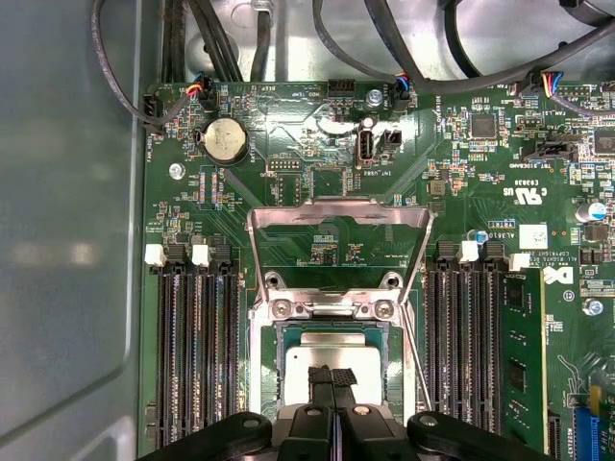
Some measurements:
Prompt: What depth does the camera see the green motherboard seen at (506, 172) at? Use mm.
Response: Roughly 179 mm from the viewpoint.

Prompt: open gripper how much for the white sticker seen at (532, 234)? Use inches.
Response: Approximately 0.5 in.

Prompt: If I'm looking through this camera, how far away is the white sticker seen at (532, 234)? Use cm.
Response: 17.7 cm, roughly.

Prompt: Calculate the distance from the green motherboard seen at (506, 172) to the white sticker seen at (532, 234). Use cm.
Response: Best guess: 3.2 cm.

